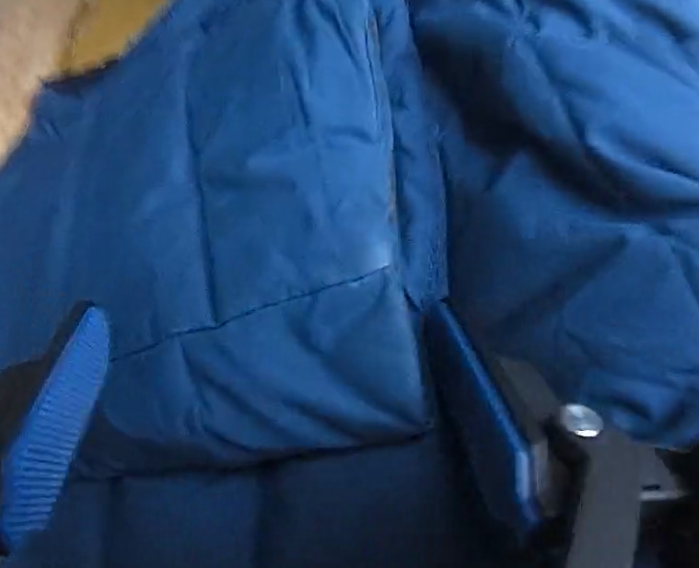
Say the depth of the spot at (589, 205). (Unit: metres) Approximately 0.107 metres.
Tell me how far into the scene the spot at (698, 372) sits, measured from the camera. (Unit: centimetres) Approximately 8.7 centimetres.
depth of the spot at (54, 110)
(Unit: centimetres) Approximately 31.7 centimetres.
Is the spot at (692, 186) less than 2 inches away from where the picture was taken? No.
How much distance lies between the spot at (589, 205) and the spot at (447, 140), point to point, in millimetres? Approximately 40 millimetres.
